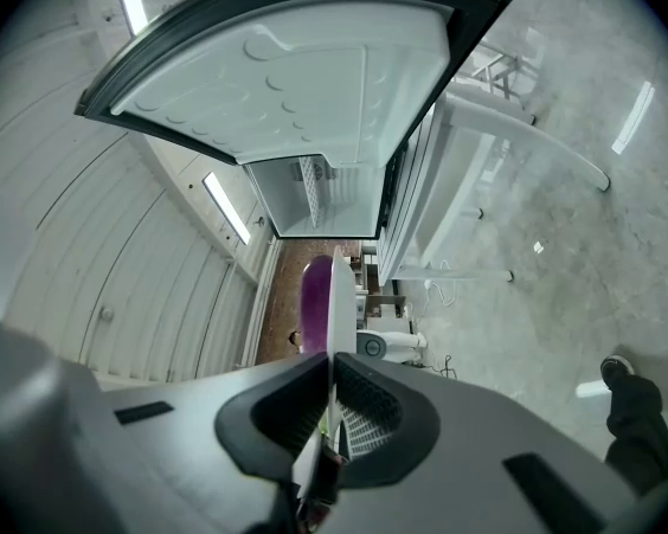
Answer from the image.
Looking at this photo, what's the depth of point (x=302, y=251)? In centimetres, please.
402 cm

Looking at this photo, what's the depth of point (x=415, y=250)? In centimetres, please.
90 cm

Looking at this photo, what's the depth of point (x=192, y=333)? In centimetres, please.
192 cm

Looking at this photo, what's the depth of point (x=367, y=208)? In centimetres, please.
82 cm

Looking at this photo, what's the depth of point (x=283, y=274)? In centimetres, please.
377 cm

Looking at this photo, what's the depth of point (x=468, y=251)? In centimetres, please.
121 cm

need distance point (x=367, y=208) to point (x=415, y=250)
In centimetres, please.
34 cm

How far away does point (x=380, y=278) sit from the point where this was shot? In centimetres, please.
88 cm

